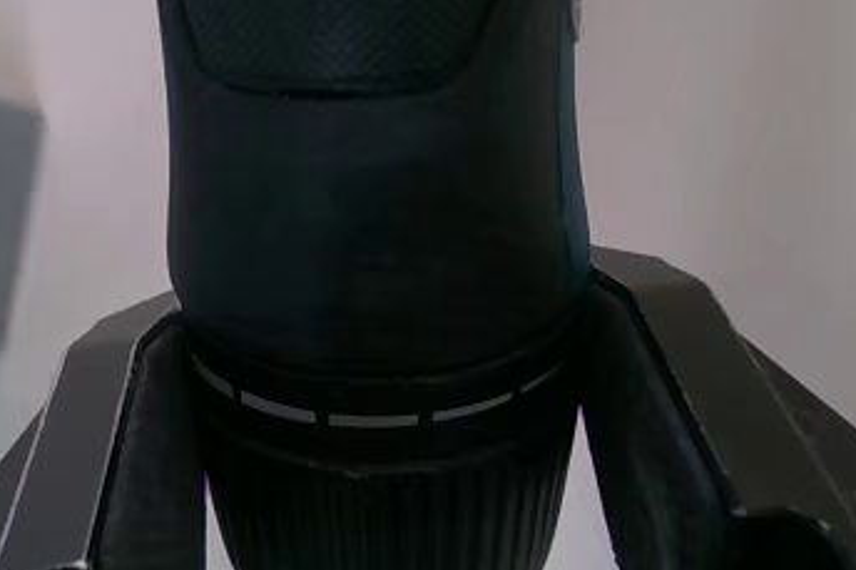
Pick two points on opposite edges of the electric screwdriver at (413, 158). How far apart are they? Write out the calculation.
True size ≈ 3.2 cm
Opposite edges: (170, 158), (576, 158)
Size in the image = 576 - 170 = 406 px
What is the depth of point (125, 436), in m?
0.069
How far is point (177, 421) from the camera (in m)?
0.081
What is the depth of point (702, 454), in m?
0.062
